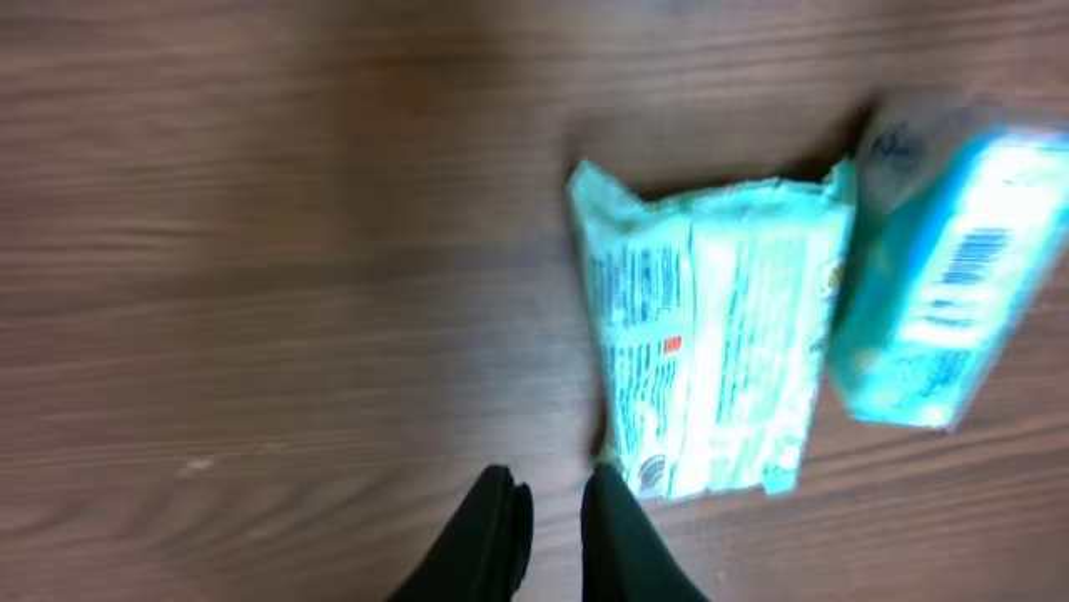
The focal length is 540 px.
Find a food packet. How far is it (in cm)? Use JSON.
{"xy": [710, 261], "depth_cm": 14.1}
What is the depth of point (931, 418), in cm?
13.7
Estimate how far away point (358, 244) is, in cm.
16.6
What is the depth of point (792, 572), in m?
0.24
